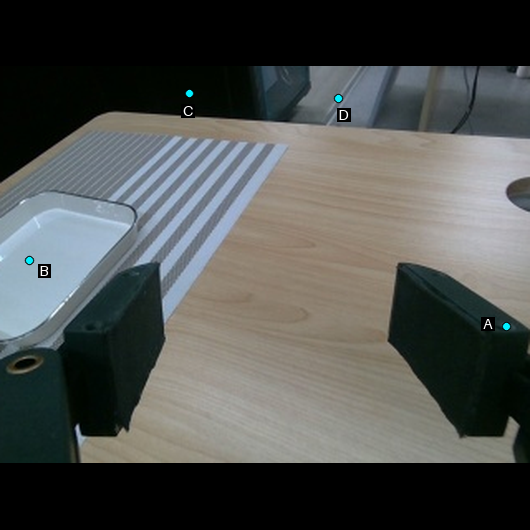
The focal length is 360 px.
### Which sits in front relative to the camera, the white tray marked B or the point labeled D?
The white tray marked B.

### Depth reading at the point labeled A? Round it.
7 cm.

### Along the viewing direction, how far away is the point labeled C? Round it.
123 cm.

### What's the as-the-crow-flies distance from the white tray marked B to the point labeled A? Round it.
35 cm.

